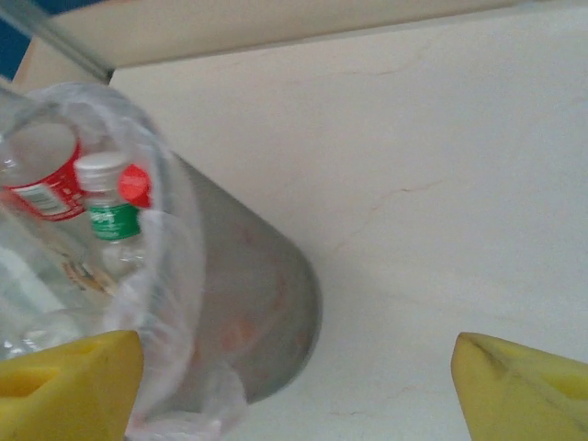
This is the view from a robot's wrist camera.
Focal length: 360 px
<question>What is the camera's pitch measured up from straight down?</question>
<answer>32 deg</answer>
